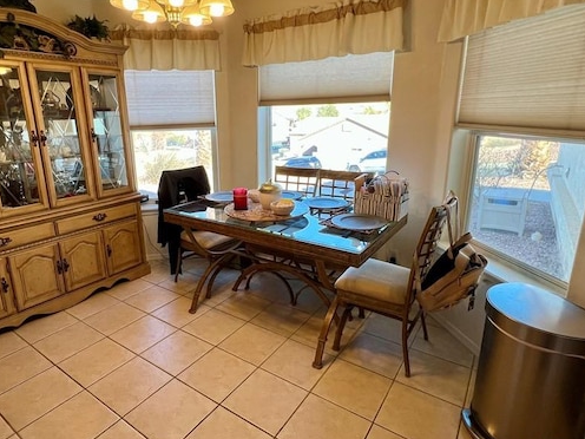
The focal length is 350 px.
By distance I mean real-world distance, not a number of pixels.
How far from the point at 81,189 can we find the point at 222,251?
3.99ft

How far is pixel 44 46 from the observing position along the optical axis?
7.15 feet

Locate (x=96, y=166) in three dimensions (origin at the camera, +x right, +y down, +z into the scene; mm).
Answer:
(-1560, -417, 2627)

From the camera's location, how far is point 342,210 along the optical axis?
2426mm

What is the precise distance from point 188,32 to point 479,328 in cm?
319

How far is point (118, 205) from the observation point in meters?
2.80

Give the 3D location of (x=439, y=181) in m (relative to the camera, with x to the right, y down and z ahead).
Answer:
(1.01, -0.27, 2.54)

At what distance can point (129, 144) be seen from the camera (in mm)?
2856

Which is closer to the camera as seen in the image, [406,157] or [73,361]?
[73,361]

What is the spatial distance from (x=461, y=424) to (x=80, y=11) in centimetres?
395

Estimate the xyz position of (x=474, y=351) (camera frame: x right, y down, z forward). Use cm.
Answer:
(109, 79, 227)

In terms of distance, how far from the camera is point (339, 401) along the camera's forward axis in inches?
73.8

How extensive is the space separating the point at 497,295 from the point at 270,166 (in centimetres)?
230

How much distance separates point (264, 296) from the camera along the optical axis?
9.48ft

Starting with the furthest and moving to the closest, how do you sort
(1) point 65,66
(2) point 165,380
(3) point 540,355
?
1. (1) point 65,66
2. (2) point 165,380
3. (3) point 540,355

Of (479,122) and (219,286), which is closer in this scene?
(479,122)

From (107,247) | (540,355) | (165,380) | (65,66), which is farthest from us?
(107,247)

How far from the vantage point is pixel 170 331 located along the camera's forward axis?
239 centimetres

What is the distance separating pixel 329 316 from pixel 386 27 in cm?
198

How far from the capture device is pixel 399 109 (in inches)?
104

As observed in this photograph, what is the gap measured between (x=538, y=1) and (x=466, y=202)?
1.18 meters

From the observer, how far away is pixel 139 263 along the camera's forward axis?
10.2 feet

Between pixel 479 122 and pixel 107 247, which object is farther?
pixel 107 247
